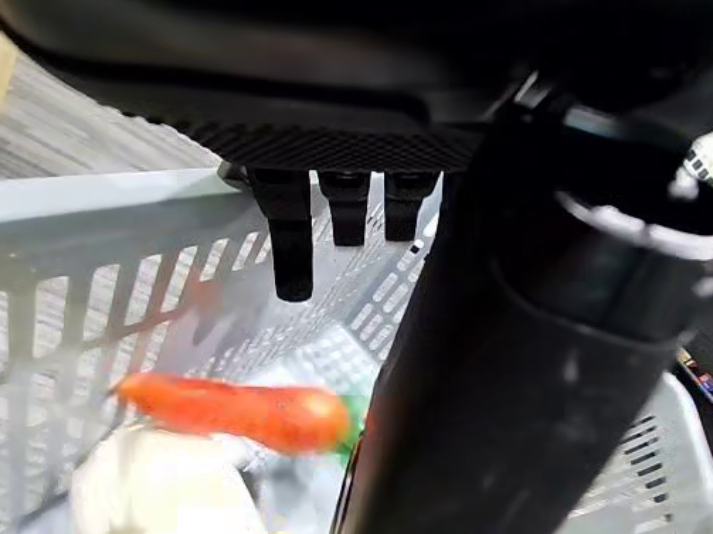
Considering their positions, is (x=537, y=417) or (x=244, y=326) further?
(x=244, y=326)

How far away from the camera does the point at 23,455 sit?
7.10 inches

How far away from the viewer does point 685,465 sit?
0.270m

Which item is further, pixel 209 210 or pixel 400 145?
pixel 209 210

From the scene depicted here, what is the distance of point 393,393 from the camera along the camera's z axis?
0.254ft

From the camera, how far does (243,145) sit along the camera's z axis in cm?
7.5

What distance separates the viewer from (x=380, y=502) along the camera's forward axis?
0.084 meters

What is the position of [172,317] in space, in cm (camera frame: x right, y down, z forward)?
(-8.0, 2.2, 19.2)

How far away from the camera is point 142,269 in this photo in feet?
0.512

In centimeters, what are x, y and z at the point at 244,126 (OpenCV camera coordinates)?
(-1.7, -2.1, 6.6)

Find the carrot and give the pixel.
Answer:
[237,411]

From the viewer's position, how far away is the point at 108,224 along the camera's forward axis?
5.12 inches

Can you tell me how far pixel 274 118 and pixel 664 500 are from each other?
1.141 ft

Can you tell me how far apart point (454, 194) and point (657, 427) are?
1.072 feet

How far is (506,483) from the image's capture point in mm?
69

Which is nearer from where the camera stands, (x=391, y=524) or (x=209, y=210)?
(x=391, y=524)

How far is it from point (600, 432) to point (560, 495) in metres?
0.015

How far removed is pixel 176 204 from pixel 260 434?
13.9 centimetres
